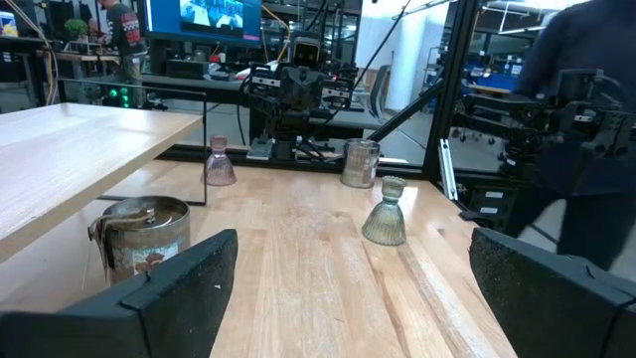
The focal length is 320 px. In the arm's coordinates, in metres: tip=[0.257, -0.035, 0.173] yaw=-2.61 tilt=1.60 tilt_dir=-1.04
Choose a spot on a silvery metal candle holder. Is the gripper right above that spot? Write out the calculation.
Silvery metal candle holder: at (383, 228)
Going straight down, the gripper lands: below the picture
Gap right in the picture: about 0.101 m
Gap up in the picture: about 0.343 m
Picture right, in the arm's axes = (cos(yaw), sin(yaw)) = (cos(-2.61), sin(-2.61)) = (-0.862, -0.507)
Picture up, in the arm's axes = (-sin(yaw), cos(yaw)) = (0.507, -0.862)
Move = gap right * picture right + gap up * picture up = 0.101 * (-0.862, -0.507) + 0.343 * (0.507, -0.862) = (0.087, -0.347) m
New position = tip + move = (0.257, -0.035) + (0.087, -0.347) = (0.344, -0.382) m
Length of the move = sqrt(0.087^2 + (-0.347)^2) = 0.358 m
Lined up (within 0.02 m)? 0.358 >= 0.02, so no
